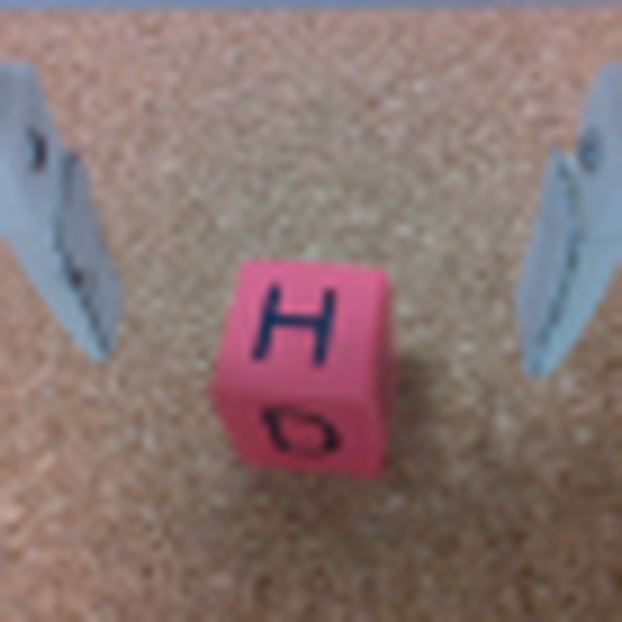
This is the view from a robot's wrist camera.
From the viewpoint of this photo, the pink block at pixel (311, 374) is 19.7 cm away.
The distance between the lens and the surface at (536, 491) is 22.1 cm.
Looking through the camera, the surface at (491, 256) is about 26.1 cm away.
